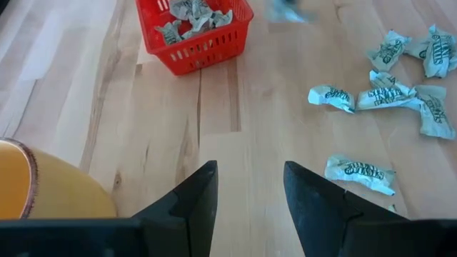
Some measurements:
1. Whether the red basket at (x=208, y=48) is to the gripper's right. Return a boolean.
false
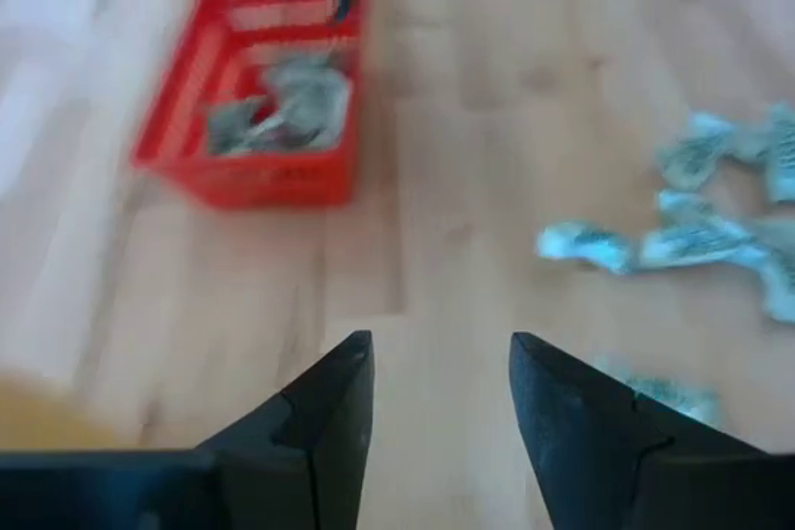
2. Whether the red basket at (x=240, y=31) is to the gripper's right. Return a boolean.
false
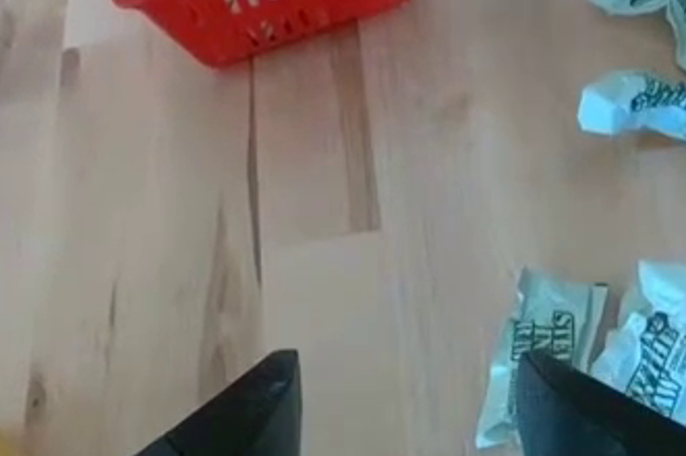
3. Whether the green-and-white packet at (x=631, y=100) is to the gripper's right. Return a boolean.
true
